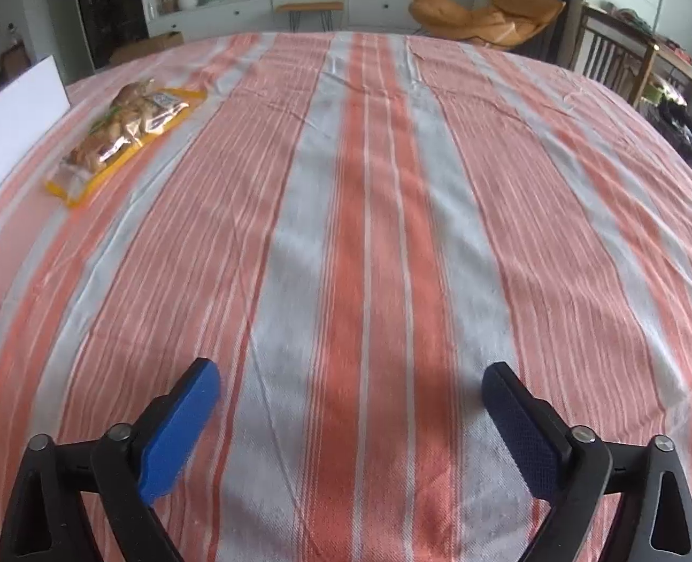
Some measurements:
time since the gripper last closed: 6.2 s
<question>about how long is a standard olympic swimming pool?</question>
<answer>50 metres</answer>
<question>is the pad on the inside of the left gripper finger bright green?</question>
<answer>no, it's blue</answer>
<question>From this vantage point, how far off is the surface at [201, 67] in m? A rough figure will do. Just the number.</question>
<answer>0.33</answer>
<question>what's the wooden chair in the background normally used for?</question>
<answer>sitting on</answer>
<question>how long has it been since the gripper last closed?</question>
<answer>6.2 s</answer>
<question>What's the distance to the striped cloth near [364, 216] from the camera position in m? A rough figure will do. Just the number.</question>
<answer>0.17</answer>
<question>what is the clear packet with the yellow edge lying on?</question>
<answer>the striped cloth</answer>
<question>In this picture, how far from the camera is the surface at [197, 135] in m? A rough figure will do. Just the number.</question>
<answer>0.22</answer>
